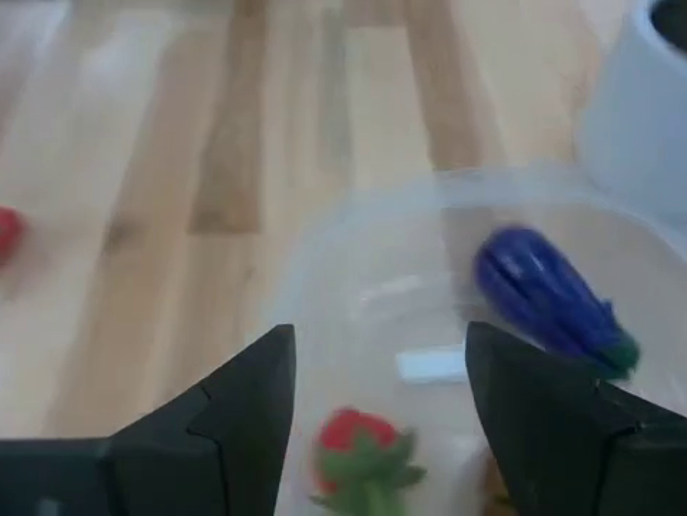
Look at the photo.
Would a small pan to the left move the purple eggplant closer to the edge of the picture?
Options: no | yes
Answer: yes
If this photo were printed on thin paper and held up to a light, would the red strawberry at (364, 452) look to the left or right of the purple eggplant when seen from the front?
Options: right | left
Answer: left
